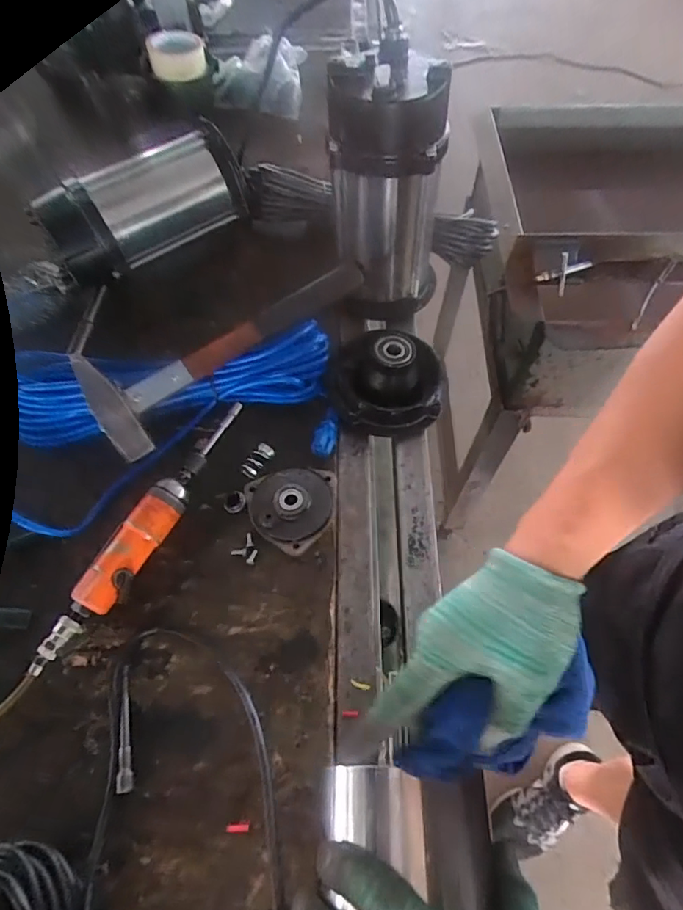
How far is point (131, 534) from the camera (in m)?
0.487
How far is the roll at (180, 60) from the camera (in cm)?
86.8
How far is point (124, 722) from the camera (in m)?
0.424
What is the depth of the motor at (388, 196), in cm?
57.3
